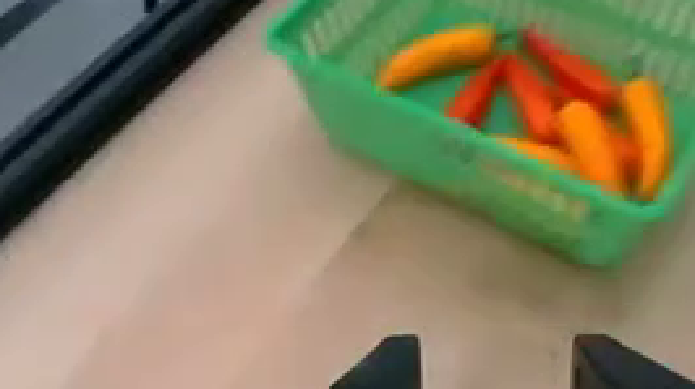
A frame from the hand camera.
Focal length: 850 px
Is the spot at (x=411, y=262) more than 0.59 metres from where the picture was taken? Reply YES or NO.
NO
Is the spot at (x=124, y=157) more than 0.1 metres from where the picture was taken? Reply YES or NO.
YES
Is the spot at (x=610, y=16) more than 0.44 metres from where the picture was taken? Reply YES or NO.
NO
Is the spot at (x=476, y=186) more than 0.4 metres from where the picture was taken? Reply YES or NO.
NO
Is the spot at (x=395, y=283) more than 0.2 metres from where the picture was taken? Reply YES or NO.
YES
